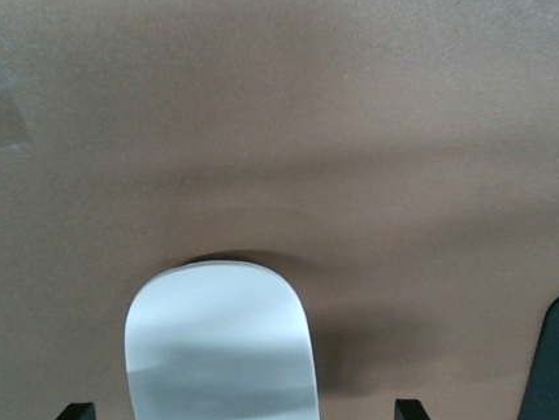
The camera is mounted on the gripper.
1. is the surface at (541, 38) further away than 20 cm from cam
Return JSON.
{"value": false}
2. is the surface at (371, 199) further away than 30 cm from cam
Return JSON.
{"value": false}
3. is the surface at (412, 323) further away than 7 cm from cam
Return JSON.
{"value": true}
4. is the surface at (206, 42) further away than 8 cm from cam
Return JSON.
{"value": true}
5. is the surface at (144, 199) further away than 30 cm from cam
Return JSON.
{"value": false}
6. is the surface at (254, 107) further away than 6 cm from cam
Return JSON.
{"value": true}
